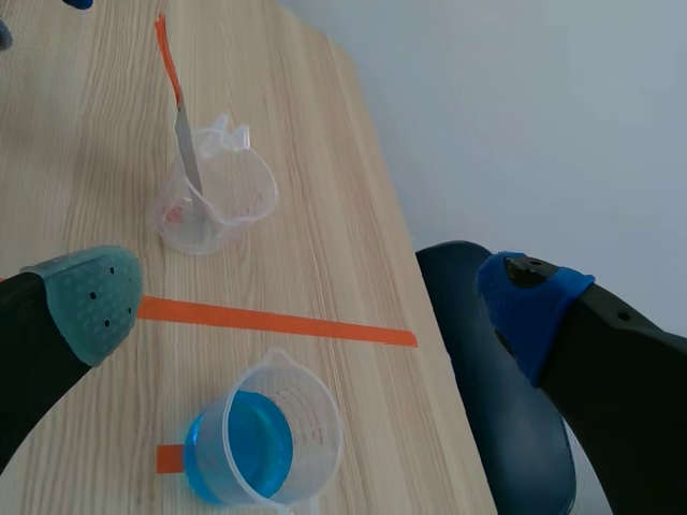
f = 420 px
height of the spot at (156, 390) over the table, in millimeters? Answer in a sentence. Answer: Its height is 0 millimeters.
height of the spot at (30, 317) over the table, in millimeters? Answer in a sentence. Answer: It's 243 millimeters up.
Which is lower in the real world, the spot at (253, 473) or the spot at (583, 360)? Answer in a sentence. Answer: The spot at (253, 473) is lower.
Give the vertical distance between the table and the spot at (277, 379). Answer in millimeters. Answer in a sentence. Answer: It's 63 millimeters up.
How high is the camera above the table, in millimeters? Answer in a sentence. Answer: The camera is at 331 millimeters.
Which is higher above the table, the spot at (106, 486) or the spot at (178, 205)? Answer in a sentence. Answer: The spot at (178, 205) is higher.
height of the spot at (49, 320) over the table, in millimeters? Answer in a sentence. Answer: Its height is 241 millimeters.
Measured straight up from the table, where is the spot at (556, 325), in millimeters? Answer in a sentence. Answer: It's 301 millimeters up.
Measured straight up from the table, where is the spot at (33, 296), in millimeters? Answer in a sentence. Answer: It's 245 millimeters up.
